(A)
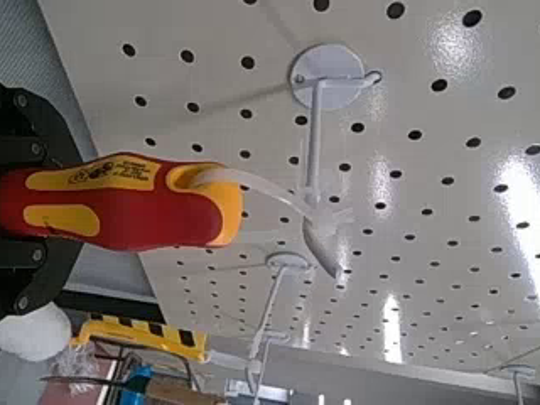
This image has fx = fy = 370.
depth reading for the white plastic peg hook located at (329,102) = 18 centimeters
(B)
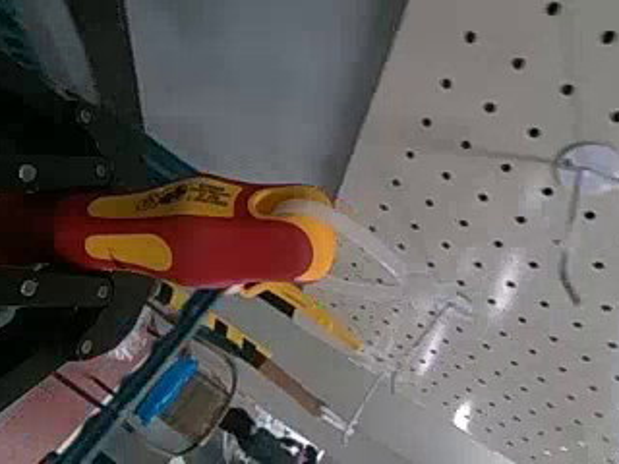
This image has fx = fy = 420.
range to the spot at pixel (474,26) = 22 centimeters
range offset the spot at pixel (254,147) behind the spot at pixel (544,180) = 18 centimeters
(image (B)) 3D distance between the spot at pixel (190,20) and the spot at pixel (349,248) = 24 centimeters
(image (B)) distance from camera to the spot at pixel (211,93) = 41 centimeters
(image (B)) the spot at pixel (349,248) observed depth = 39 centimeters
